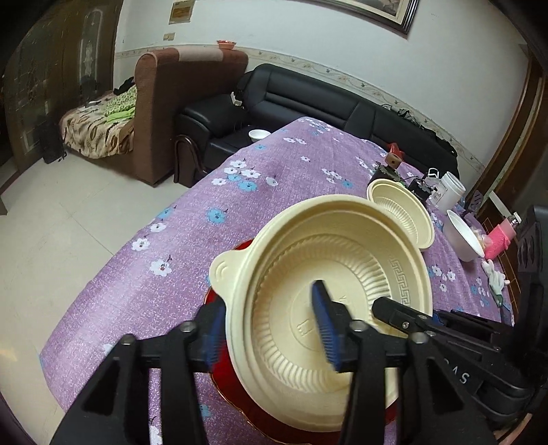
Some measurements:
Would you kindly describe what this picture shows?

A black gripper is at a table with a purple floral covering in a living room, with a cream basin in front of it and a black leather sofa behind.

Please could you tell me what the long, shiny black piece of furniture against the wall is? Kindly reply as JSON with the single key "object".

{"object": "sofa"}

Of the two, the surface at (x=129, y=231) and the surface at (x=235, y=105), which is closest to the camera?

the surface at (x=129, y=231)

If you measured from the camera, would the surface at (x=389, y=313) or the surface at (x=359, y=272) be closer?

the surface at (x=389, y=313)

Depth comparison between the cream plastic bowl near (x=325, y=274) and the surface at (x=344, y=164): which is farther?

the surface at (x=344, y=164)

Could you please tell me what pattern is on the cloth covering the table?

The cloth has a pattern of small white and blue flowers.

